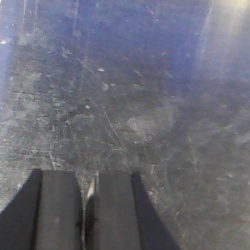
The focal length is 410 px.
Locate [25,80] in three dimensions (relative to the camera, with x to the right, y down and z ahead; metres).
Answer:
(-0.077, -0.035, 0.311)

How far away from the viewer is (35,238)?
85mm

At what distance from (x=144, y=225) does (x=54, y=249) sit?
0.022 meters

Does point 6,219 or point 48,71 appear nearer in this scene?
point 6,219

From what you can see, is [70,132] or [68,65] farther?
[68,65]

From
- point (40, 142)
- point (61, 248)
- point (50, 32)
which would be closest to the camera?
point (61, 248)

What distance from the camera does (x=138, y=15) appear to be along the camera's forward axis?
38.3 cm

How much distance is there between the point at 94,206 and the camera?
98 mm

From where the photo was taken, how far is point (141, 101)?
1.056ft

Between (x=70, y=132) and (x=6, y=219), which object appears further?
(x=70, y=132)

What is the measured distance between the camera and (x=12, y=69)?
314 mm

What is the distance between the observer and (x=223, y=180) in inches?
11.63

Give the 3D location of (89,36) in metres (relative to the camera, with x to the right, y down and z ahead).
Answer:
(-0.031, -0.078, 0.354)

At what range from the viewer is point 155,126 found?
1.018 ft

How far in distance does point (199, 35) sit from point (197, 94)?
0.241 ft

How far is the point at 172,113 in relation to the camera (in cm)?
32.1

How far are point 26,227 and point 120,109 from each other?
0.230 metres

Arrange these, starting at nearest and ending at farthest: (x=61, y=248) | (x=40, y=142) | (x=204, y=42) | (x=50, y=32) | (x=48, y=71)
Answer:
(x=61, y=248)
(x=40, y=142)
(x=48, y=71)
(x=50, y=32)
(x=204, y=42)

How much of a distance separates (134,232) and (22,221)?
0.025 metres

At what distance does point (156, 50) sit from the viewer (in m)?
0.359

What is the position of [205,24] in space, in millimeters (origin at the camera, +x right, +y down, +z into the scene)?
(74, -94, 393)

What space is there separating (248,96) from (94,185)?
0.268 metres

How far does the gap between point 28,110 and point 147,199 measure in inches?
8.07
